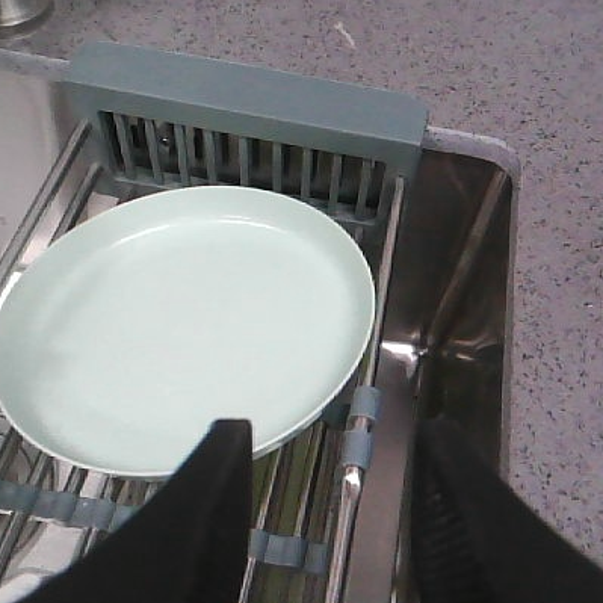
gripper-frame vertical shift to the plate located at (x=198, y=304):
Down 0.077 m
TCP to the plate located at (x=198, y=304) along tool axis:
0.258 m
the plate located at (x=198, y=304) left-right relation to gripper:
Left
